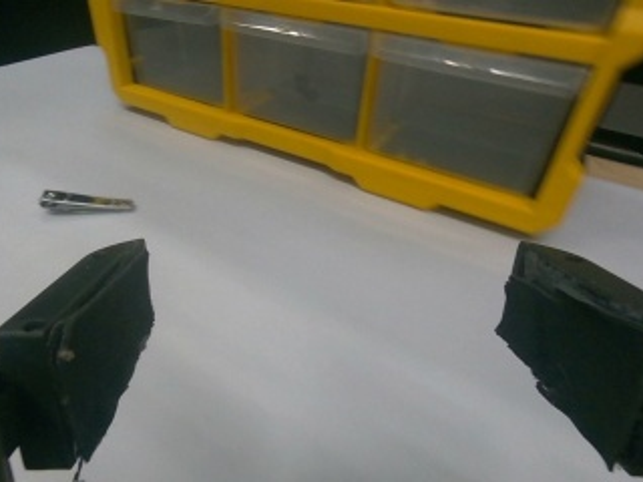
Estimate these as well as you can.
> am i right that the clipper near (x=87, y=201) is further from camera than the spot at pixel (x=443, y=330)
yes
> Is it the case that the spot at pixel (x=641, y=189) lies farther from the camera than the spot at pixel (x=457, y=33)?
yes
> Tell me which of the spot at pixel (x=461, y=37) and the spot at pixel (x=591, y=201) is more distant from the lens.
spot at pixel (x=591, y=201)
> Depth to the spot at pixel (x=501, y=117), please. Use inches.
10.5
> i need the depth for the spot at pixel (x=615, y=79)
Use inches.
9.0
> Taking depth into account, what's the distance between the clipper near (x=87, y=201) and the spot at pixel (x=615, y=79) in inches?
12.0
